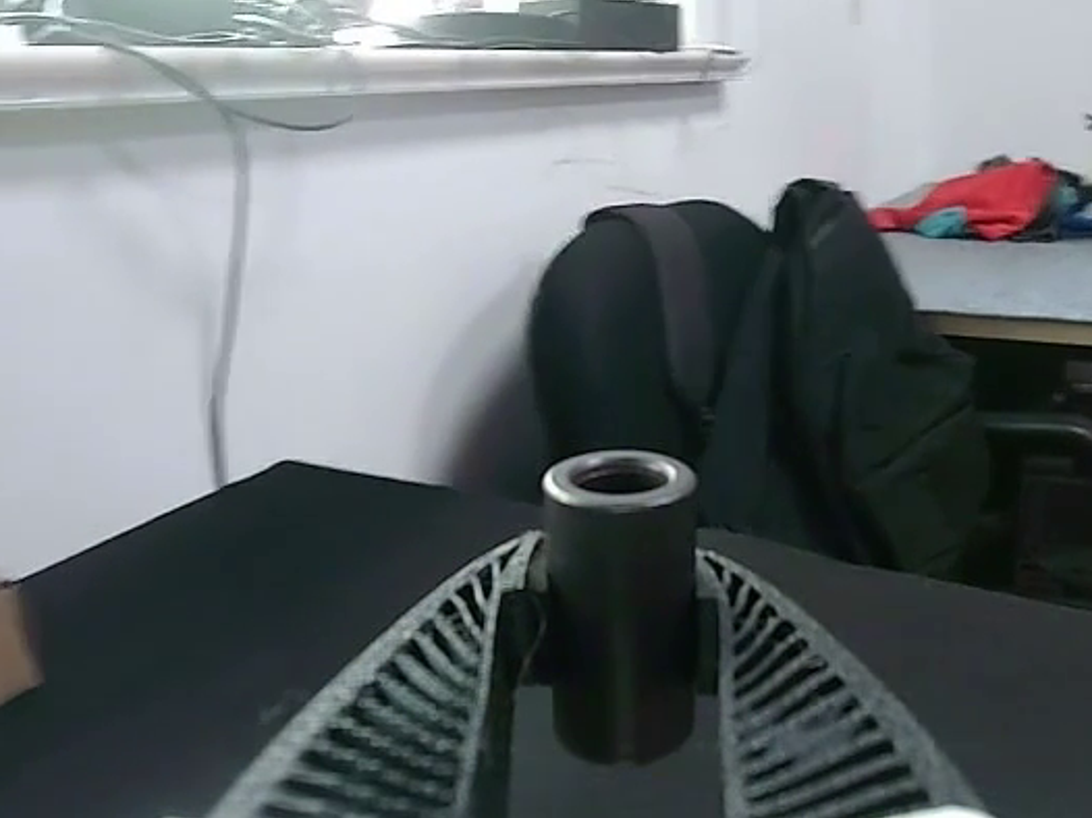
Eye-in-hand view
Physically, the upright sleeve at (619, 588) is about 1.6 in in length.
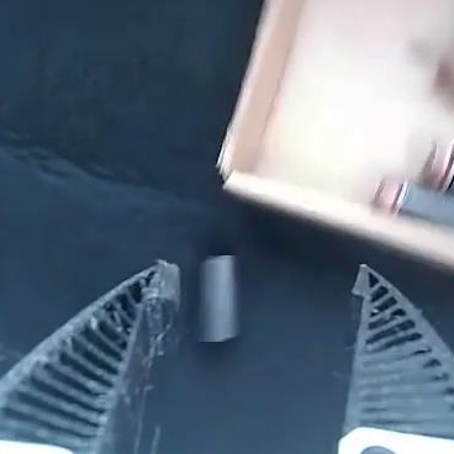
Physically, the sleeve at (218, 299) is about 1.5 in in length.
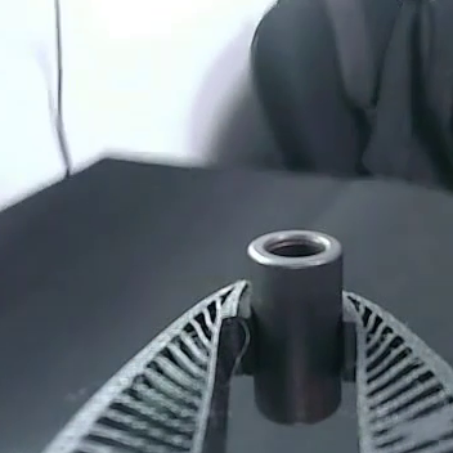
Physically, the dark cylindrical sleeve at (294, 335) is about 1.6 in in length.
